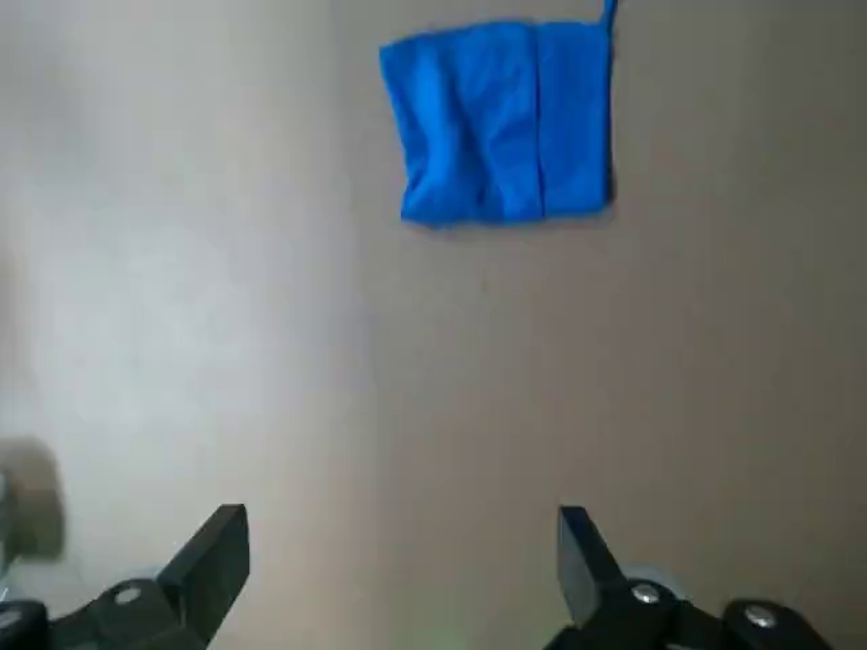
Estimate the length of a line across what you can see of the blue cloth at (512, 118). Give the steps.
Real size ~ 16.5 cm
Edges: (400, 135), (608, 105)
Size in pixels = sqrt((608 - 400)**2 + (135 - 105)**2) = 210 px
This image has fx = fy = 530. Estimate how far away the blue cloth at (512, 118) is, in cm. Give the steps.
Depth = focal length * real size / size in pixels = 530 * 16.5 / 210 = 41.6 cm
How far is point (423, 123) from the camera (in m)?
0.41
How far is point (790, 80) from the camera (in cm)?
40.0
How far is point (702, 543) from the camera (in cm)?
53.7
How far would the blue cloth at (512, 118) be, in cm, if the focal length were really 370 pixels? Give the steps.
Depth = focal length * real size / size in pixels = 370 * 16.5 / 210 = 29.1 cm
